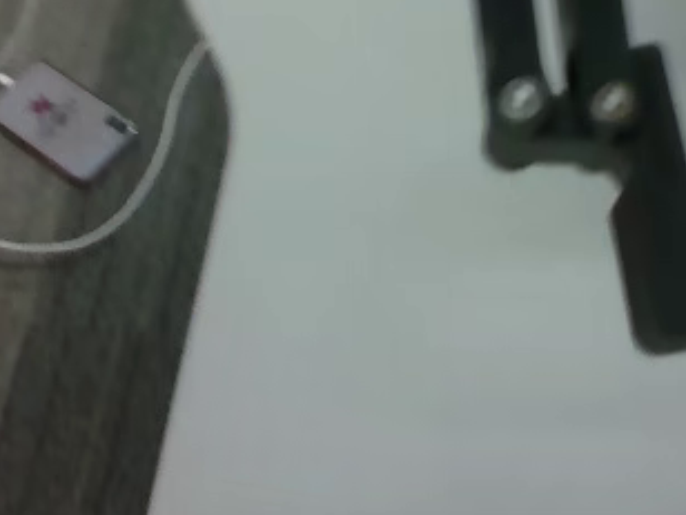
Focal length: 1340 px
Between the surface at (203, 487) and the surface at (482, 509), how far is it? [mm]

55 millimeters.

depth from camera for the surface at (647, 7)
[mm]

294 millimeters.

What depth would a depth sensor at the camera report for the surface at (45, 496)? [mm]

1149 millimeters.

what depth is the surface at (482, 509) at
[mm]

252 millimeters.

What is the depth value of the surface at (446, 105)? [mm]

295 millimeters.

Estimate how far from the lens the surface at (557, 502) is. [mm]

249 millimeters.

